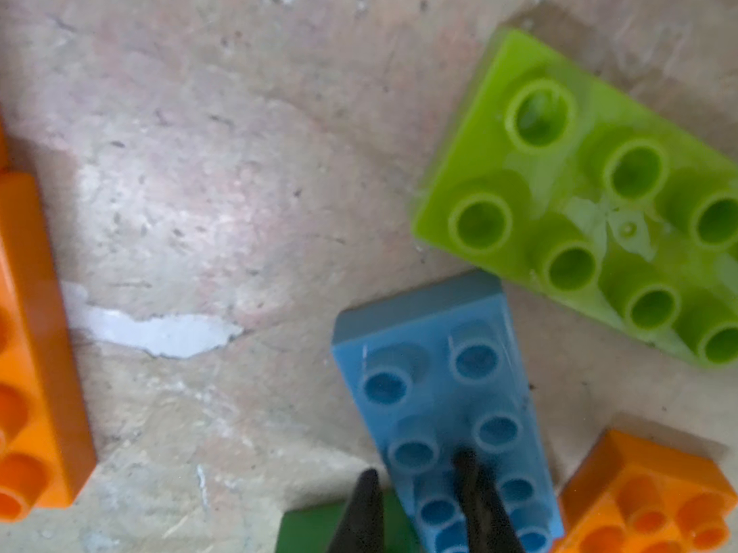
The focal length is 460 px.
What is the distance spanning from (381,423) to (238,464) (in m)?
0.04

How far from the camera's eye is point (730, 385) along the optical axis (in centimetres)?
9.5

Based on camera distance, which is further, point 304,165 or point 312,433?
point 312,433

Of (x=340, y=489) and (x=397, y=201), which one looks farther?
(x=340, y=489)

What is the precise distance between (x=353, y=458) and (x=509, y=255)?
0.06m

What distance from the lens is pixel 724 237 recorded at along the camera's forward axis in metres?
0.06

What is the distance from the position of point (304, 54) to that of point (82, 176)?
0.04 metres

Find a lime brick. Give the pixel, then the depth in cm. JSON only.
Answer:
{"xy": [615, 209], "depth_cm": 6.7}

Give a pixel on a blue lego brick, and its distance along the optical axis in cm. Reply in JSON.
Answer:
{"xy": [447, 400], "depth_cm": 8.6}

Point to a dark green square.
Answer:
(320, 537)

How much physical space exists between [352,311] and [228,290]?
23 mm

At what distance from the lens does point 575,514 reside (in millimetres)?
106

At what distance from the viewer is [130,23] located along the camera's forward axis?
0.07 m

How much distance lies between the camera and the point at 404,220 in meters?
0.08

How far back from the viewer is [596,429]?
4.06 inches

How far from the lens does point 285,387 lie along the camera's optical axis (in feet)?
0.33

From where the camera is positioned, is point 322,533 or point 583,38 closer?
point 583,38

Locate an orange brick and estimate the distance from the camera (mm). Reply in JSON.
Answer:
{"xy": [642, 527], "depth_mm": 97}

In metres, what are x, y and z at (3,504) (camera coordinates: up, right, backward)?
(-0.040, -0.068, -0.098)

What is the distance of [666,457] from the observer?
10.1 cm

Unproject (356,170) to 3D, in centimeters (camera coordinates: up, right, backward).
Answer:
(1.7, -0.2, -7.6)
